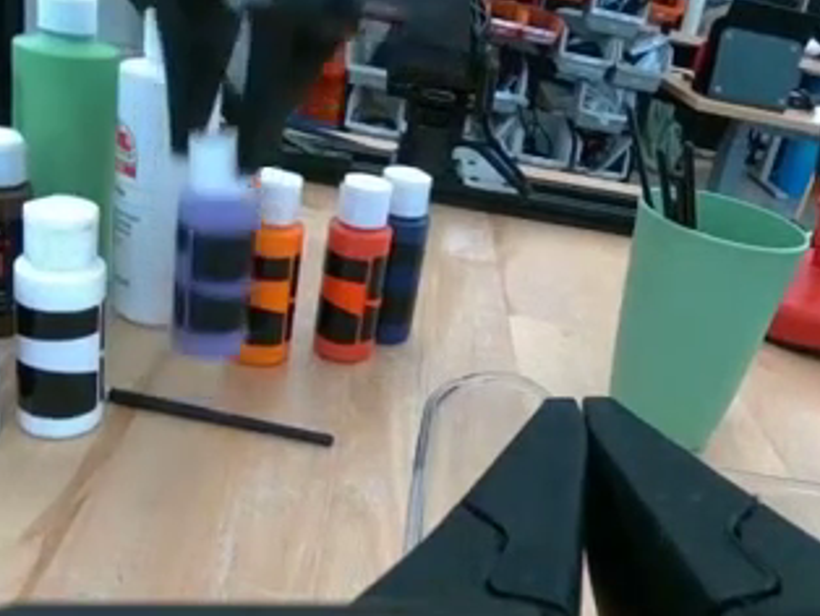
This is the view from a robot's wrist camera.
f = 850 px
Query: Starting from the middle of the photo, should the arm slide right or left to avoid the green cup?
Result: left
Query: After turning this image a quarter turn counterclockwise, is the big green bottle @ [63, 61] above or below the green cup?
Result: below
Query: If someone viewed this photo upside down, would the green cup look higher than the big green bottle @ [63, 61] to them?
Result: yes
